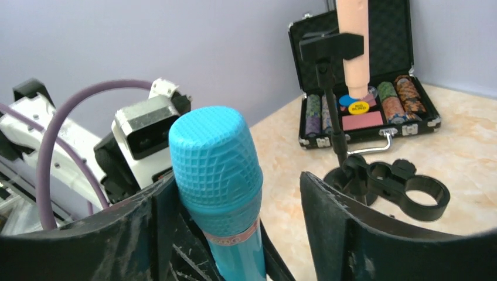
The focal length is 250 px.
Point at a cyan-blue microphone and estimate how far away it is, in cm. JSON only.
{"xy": [216, 168], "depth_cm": 10.9}
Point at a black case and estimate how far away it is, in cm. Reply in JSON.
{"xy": [390, 36], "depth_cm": 65.0}
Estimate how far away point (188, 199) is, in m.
0.121
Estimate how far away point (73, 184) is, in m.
0.399
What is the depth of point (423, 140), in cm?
53.2
